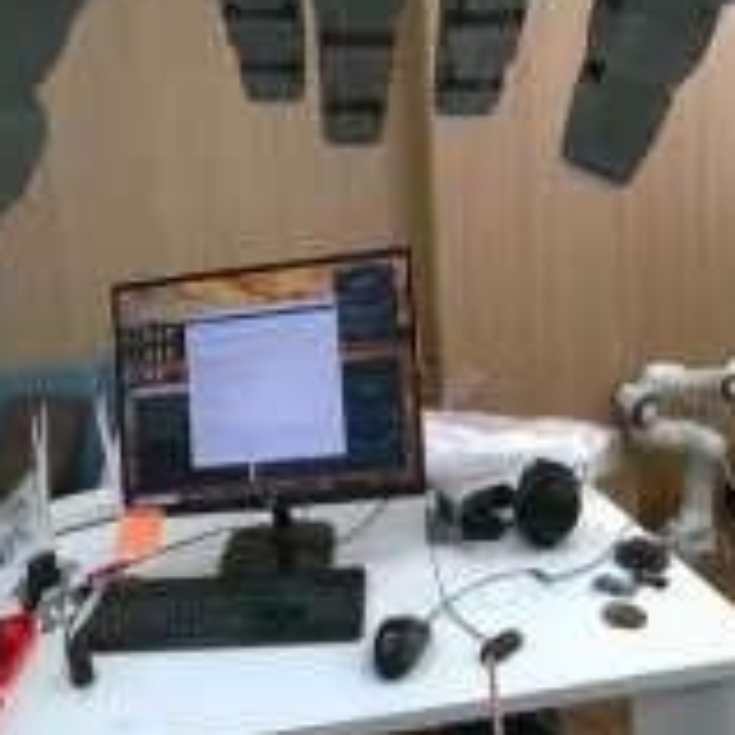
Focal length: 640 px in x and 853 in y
- In this image, which is closer: the surface at (80,349) or the surface at (67,529)? Return JSON.
- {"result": "surface at (67,529)"}
- For the surface at (649,621) and the surface at (367,441), whose distance to the camera is larger? Return JSON.
- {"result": "surface at (367,441)"}
- How far into the scene is the surface at (108,598), counting from the camera, in millimetres? A rough figure will do. Return JSON.
- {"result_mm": 1021}
- Which is closer: the surface at (265,395), the surface at (293,131)? Return JSON.
- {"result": "surface at (265,395)"}
- If I drew a straight line from the surface at (108,598) to the surface at (293,131), how long would it be, in millimetres? A rough figure will do. Return JSON.
- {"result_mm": 2005}
- Estimate the true distance between the surface at (649,621) and the surface at (80,349). I need it in millimetres. A rough figure will do. Return JSON.
- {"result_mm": 2438}
- What's the spatial distance between the surface at (367,441) and the surface at (67,529), in millimetres? A rough figure will do. Return JSON.
- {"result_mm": 697}
